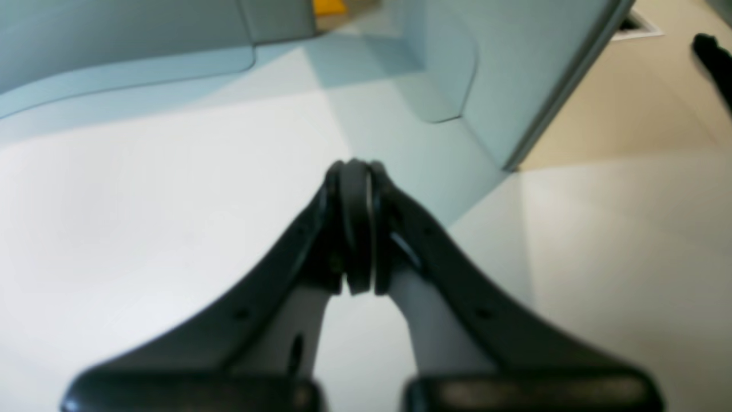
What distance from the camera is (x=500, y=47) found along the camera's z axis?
31.2 cm

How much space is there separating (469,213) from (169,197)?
0.335 metres

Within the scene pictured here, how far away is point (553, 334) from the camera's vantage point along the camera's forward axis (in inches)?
2.12

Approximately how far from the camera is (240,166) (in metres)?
0.373

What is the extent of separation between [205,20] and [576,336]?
0.584 meters

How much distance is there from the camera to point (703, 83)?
485 millimetres

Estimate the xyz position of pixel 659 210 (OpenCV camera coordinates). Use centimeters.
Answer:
(33.8, 0.5, 35.9)

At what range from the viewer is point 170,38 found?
17.44 inches

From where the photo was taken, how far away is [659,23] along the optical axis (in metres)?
0.579

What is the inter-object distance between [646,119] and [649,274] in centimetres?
25.3

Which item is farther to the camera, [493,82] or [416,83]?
[416,83]

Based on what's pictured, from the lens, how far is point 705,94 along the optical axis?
0.474 metres

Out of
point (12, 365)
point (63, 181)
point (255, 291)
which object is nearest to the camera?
point (255, 291)

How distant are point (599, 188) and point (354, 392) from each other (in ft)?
1.173

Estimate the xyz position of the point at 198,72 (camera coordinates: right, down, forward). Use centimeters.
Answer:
(-24.6, -19.5, 45.6)

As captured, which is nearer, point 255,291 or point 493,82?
point 255,291

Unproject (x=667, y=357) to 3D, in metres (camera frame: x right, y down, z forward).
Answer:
(0.270, 0.136, 0.276)

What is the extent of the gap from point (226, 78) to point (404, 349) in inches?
17.09

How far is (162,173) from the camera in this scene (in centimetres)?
36.4

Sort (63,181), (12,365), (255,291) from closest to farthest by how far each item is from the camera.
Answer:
(255,291)
(12,365)
(63,181)

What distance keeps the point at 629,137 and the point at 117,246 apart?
63.2 centimetres

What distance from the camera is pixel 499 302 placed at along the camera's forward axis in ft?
0.200

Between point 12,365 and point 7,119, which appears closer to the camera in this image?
point 12,365
